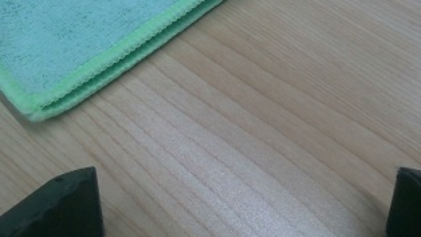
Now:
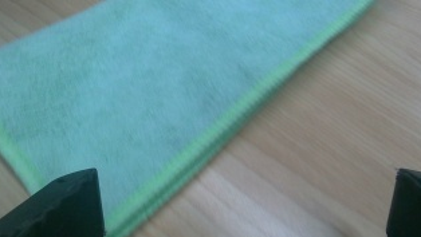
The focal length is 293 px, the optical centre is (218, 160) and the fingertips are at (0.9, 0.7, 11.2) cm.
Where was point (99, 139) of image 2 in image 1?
[53, 19]
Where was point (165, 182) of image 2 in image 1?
[117, 58]
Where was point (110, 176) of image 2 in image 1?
[60, 48]
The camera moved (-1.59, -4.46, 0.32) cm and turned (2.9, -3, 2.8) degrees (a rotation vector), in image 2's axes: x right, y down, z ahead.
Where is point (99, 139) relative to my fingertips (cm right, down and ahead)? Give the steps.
Same point in image 1: (53, 19)
Lens distortion: small
With the camera's turn undone = (53, 19) rotated by (-2.9, 3, -2.8) degrees = (70, 48)
Disparity in y = 48 - 139 = -91 px
Pixels from centre = 48 - 160 = -112 px
Depth = (focal length * move down - pixels from centre * move ahead) / disparity = (293 * (-4.46) - (-112) * 0.32) / (-91) = (-1306.78 - (-35.84)) / (-91) = -1270.94 / (-91) = 14.0 cm
Right of the camera = (x - centre x) * depth / focal length = (99 - 218) * 14.0 / 293 = -5.7 cm
Down from the camera = (y - centre y) * depth / focal length = (139 - 160) * 14.0 / 293 = -1.0 cm
From the fingertips = (right, down, depth) - fingertips = (-5.7, -1.0, 14.0) - (0.9, 0.7, 11.2) = (-6.6, -1.7, 2.8) cm
Between the fingers? no
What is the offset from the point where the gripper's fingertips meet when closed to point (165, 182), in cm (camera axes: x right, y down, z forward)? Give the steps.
Same point in image 1: (117, 58)
Lens distortion: small
With the camera's turn undone = (117, 58) rotated by (-2.9, 3, -2.8) degrees = (131, 80)
Disparity in y = 80 - 182 = -102 px
Pixels from centre = 80 - 160 = -80 px
Depth = (focal length * move down - pixels from centre * move ahead) / disparity = (293 * (-4.46) - (-80) * 0.32) / (-102) = (-1306.78 - (-25.6)) / (-102) = -1281.18 / (-102) = 12.6 cm
Right of the camera = (x - centre x) * depth / focal length = (165 - 218) * 12.6 / 293 = -2.3 cm
Down from the camera = (y - centre y) * depth / focal length = (182 - 160) * 12.6 / 293 = 0.9 cm
From the fingertips = (right, down, depth) - fingertips = (-2.3, 0.9, 12.6) - (0.9, 0.7, 11.2) = (-3.2, 0.2, 1.4) cm
Between the fingers? maybe
